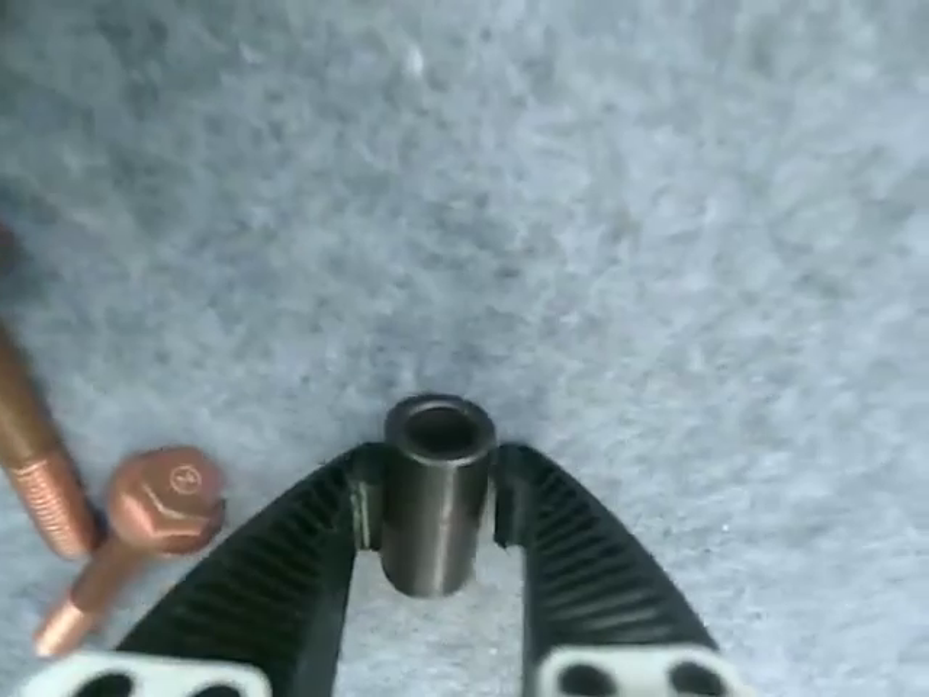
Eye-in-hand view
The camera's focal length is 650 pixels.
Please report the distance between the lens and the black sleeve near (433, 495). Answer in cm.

approximately 10.6 cm

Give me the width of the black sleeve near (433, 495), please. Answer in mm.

approximately 18 mm

